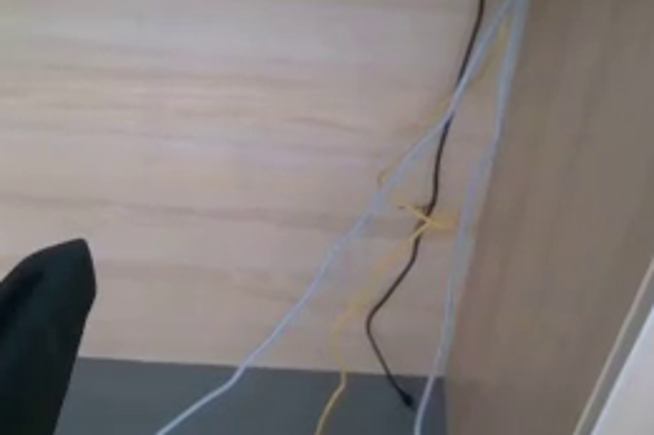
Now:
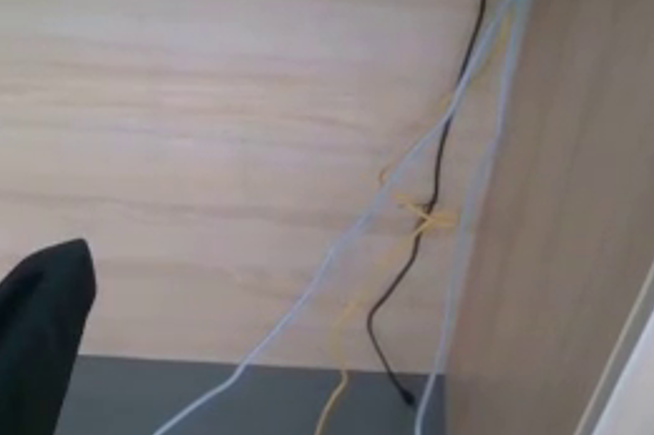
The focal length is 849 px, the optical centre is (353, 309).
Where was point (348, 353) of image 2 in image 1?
[347, 355]
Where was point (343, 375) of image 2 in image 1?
[342, 378]
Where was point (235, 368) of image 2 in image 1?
[234, 370]
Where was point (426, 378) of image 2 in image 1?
[425, 380]
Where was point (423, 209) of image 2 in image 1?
[423, 212]
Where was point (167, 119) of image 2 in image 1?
[166, 122]
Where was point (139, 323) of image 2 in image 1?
[139, 325]
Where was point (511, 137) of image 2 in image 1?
[510, 139]
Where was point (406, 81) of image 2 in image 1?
[405, 84]
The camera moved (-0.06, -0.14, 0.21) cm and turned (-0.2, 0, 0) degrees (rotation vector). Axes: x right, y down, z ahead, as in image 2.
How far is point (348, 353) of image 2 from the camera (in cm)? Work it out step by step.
Same point in image 1: (347, 355)
Lens distortion: small
Without the rotation = (347, 355) rotated by (0.2, 0, 0) degrees = (347, 352)
Parallax in x = 347 - 348 = -1 px, too small to triangulate
Estimated depth ≈ 126.4 cm
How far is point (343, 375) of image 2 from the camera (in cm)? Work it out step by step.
Same point in image 1: (342, 378)
Lens distortion: small
Without the rotation = (342, 378) rotated by (0.2, 0, 0) degrees = (342, 375)
Parallax in x = 342 - 343 = -1 px, too small to triangulate
Estimated depth ≈ 127.5 cm
